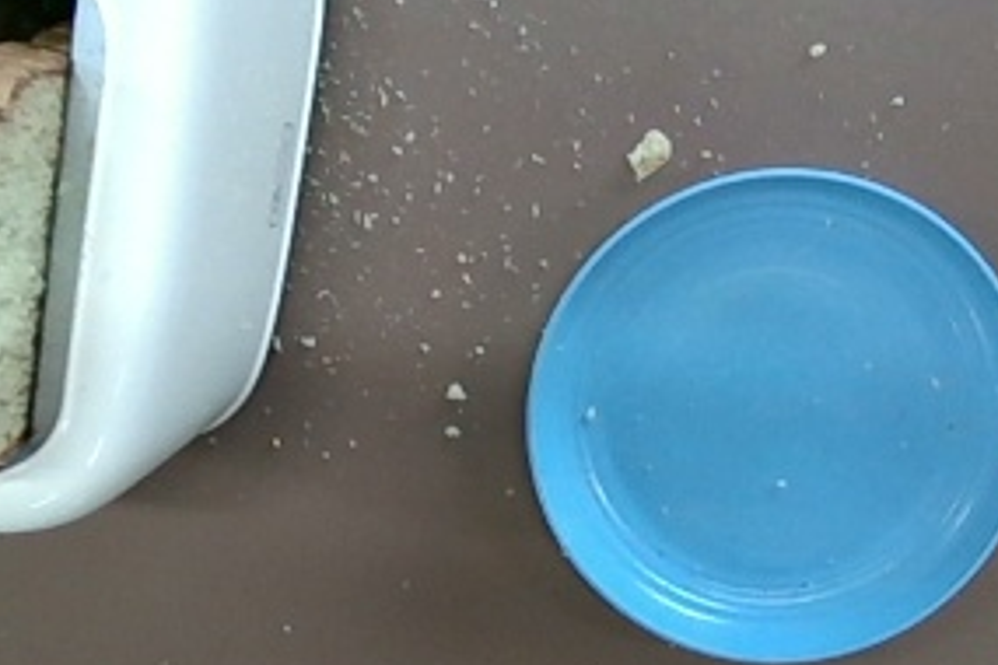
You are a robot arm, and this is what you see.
Prompt: If you push the blue plate at x=786, y=379 toward the centre of the photo, on which side of it are you, left or right?
Response: right

Prompt: One statement says the blue plate at x=786, y=379 is right of the image centre; another says it is left. Which should be accepted, the first or the second?
Response: the first

